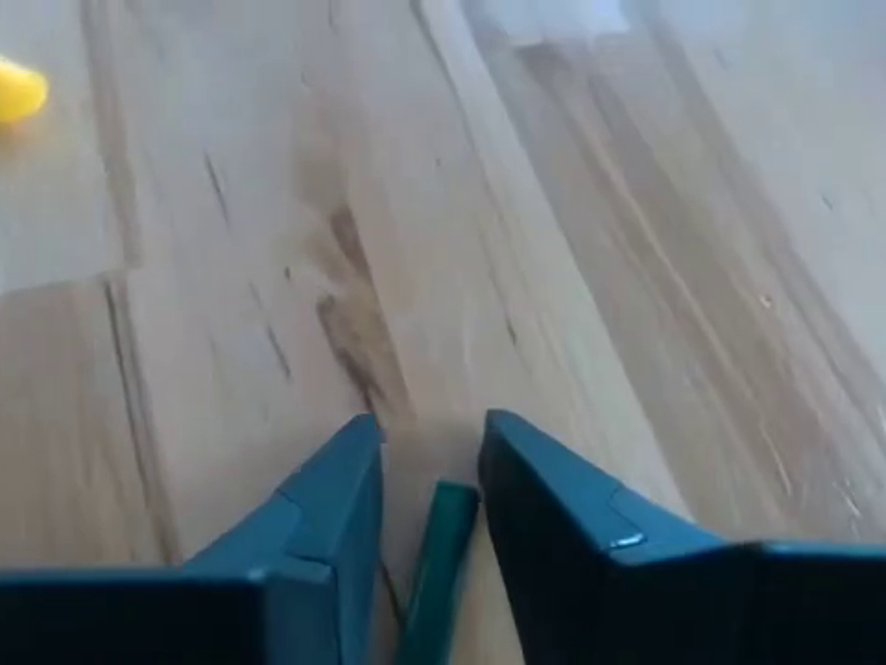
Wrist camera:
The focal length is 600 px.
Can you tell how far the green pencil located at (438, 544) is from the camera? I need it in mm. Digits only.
84
